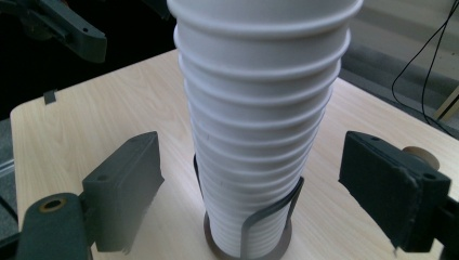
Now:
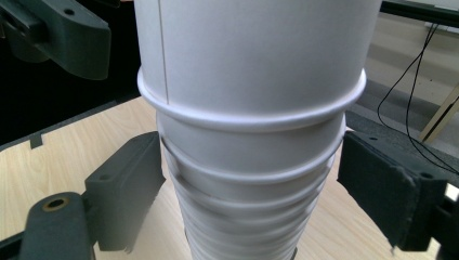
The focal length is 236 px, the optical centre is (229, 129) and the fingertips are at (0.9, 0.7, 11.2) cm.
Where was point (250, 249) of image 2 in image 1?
[261, 135]
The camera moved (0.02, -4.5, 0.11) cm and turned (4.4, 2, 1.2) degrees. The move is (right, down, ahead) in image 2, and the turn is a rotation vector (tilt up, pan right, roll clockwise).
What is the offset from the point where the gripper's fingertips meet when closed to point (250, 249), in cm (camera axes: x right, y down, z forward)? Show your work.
Same point in image 1: (261, 135)
Lens distortion: small
Without the rotation = (261, 135) rotated by (-4.4, -2, -1.2) degrees = (253, 153)
Parallax in y = 153 − 249 = -96 px
Pixels from centre = 153 − 129 = 24 px
Depth = (focal length × move down − pixels from centre × move ahead) / parallax = (236 × (-4.5) − 24 × 0.11) / (-96) = (-1062 − 2.64) / (-96) = -1064.64 / (-96) = 11.1 cm
Right of the camera = (x − centre x) × depth / focal length = (250 − 229) × 11.1 / 236 = 1.0 cm
Down from the camera = (y − centre y) × depth / focal length = (249 − 129) × 11.1 / 236 = 5.6 cm
Offset = (right, down, depth) − fingertips = (1.0, 5.6, 11.1) − (0.9, 0.7, 11.2) = (0.1, 4.9, -0.1) cm
Would the fingertips close on that exact spot? no
